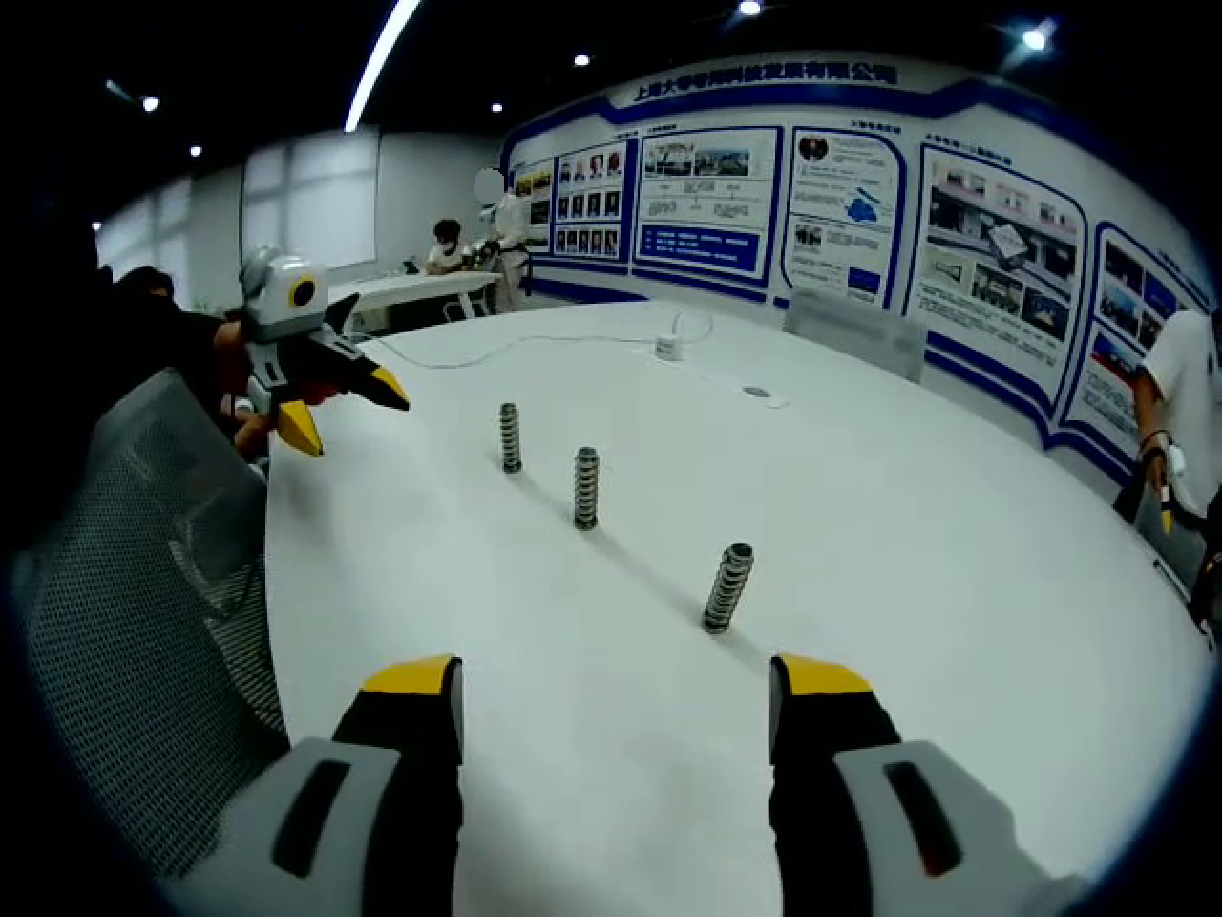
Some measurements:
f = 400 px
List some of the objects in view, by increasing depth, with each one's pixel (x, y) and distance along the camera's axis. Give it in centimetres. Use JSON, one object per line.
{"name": "metal spring", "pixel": [737, 560], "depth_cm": 17.9}
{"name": "metal spring", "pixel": [587, 461], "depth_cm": 25.0}
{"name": "metal spring", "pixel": [512, 461], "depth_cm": 32.6}
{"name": "gray mesh chair", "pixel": [892, 342], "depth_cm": 88.1}
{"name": "blue white poster board", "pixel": [846, 188], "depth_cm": 146.8}
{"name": "blue white poster board", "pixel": [707, 203], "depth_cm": 215.1}
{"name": "blue white poster board", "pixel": [590, 207], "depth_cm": 294.6}
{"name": "blue white poster board", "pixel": [533, 182], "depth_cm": 339.5}

